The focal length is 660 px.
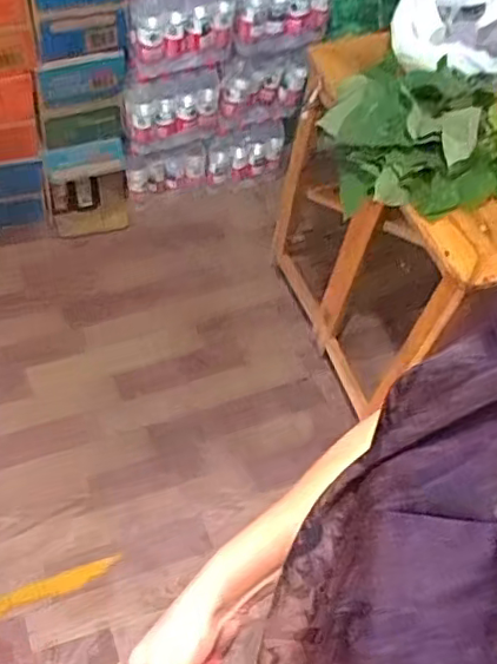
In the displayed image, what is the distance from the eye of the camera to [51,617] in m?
1.36

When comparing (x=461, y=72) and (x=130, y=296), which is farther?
(x=130, y=296)

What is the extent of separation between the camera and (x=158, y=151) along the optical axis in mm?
2079

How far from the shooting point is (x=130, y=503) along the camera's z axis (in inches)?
62.23

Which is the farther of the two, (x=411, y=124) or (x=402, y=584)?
(x=411, y=124)

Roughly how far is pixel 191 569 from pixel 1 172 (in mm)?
1250

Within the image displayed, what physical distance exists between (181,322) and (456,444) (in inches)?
68.01

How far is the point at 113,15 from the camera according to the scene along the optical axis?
173.6 centimetres

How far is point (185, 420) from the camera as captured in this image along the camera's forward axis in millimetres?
1752

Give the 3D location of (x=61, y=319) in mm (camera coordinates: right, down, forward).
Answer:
(-549, -36, 1910)

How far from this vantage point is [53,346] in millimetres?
1835

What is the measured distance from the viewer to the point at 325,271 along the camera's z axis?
214.0cm

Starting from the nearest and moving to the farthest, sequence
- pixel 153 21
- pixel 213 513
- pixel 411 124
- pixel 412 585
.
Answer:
pixel 412 585
pixel 411 124
pixel 213 513
pixel 153 21

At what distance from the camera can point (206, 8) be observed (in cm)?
181.4

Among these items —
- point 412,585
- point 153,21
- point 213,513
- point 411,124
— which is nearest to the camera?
point 412,585

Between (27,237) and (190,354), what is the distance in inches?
24.99

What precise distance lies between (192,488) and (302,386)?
0.44 metres

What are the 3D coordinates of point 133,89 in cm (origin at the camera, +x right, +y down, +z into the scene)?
(-32.5, -65.9, 189.7)

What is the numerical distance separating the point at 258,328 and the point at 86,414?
56.8 cm

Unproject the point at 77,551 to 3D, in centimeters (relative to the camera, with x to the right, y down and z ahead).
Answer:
(-40.5, 52.0, 148.6)

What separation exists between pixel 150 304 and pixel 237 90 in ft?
2.21

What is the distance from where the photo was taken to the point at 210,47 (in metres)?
1.91
